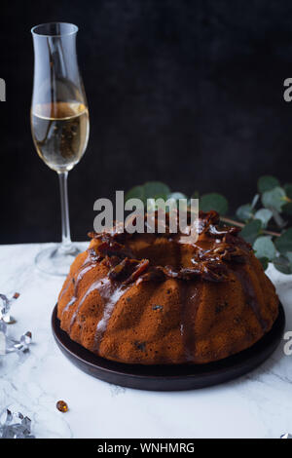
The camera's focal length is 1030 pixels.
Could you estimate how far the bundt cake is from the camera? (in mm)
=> 917
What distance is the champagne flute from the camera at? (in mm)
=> 1094
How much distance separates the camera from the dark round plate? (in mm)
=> 913
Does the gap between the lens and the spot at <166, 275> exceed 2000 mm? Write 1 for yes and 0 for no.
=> 0
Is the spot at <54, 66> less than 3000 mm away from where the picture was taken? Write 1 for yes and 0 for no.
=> 1
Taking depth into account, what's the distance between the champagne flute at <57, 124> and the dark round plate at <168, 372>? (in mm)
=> 321
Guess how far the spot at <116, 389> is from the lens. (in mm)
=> 924
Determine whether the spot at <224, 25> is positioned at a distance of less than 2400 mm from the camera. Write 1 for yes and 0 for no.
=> 1
